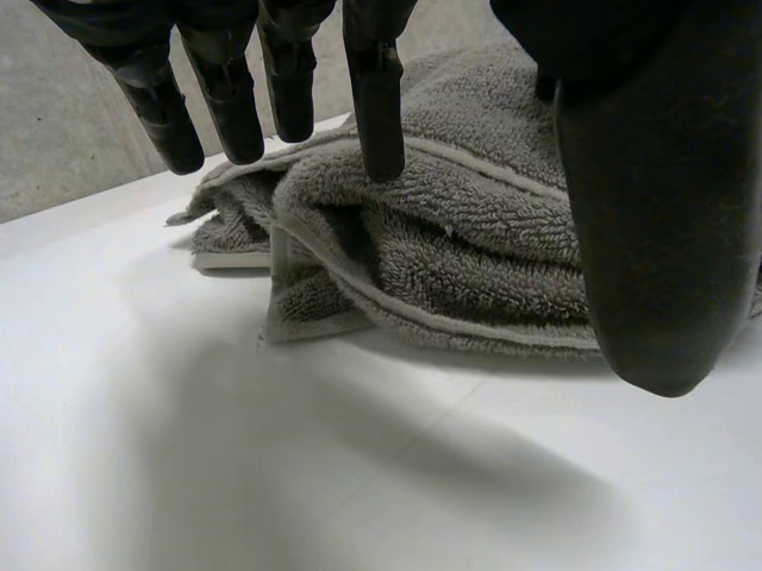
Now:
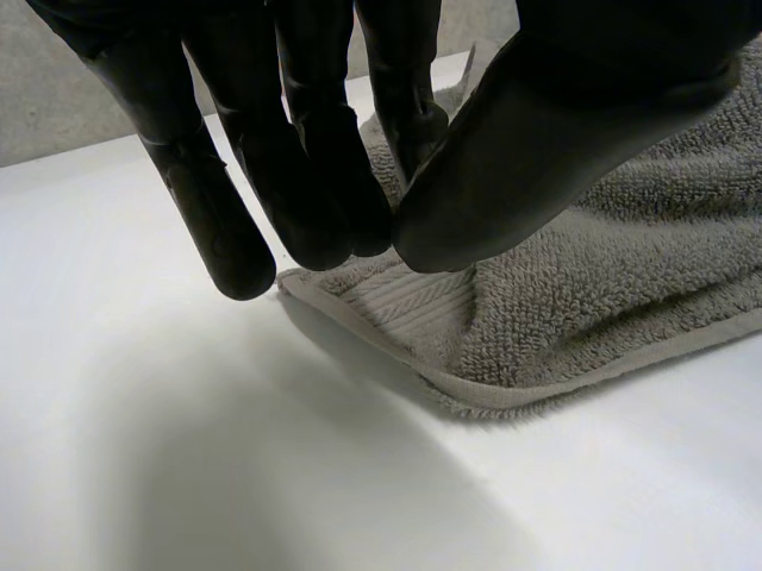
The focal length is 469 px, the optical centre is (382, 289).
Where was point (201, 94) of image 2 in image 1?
hidden
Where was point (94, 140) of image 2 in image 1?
[51, 203]
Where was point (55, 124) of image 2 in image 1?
[1, 187]
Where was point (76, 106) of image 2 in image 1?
[27, 165]
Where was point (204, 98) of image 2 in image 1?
hidden
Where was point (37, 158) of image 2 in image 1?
out of view
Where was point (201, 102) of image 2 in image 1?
hidden
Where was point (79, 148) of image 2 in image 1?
[32, 213]
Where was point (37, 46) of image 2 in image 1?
out of view
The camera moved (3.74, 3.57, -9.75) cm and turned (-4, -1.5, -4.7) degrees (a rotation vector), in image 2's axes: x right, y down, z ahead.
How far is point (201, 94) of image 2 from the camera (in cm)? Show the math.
In image 1: hidden, so can't triangulate
Estimated depth ≈ 66.4 cm
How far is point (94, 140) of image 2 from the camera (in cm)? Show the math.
In image 1: (51, 203)
Lens distortion: small
Without the rotation = (51, 203) rotated by (4, 1.5, 4.7) degrees = (73, 144)
Disparity in x = 73 - 94 = -21 px
Pixels from centre = 73 - 382 = -309 px
Depth = (focal length * move right - pixels from centre * move ahead) / disparity = (469 * 3.74 - (-309) * (-9.75)) / (-21) = (1754.06 - 3012.75) / (-21) = -1258.69 / (-21) = 59.9 cm
